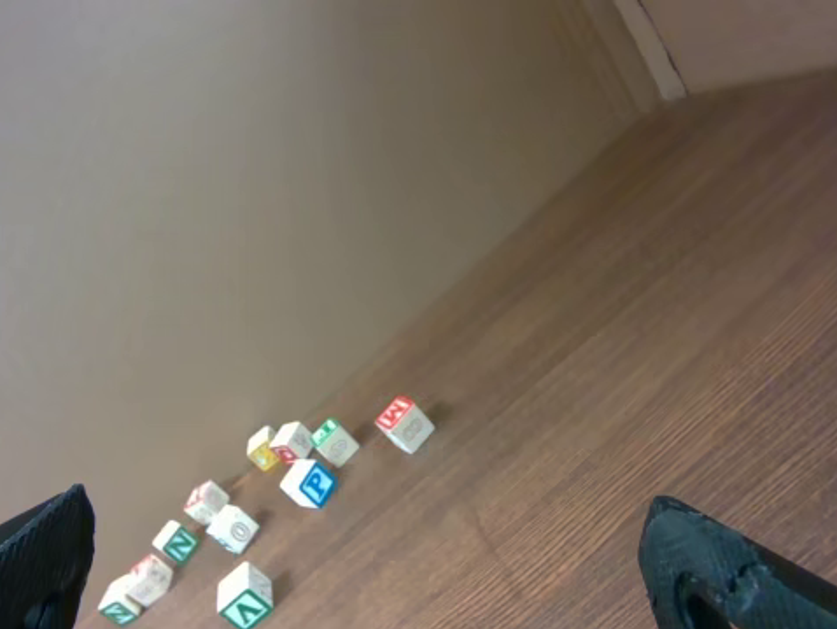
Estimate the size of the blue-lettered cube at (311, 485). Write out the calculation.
Physical span: about 4.2 cm
Endpoints: (289, 469), (328, 498)
Span in the image = sqrt((328 - 289)^2 + (498 - 469)^2) = 49 px
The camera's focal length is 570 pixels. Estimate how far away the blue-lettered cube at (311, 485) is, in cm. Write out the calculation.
Distance from the camera = focal length * physical span / span in the image = 570 * 4.2 / 49 = 48.9 cm
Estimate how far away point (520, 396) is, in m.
0.42
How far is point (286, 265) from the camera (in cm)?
60.8
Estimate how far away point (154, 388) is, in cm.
60.3
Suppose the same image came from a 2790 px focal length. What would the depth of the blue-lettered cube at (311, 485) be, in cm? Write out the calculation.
Distance from the camera = focal length * physical span / span in the image = 2790 * 4.2 / 49 = 239.1 cm
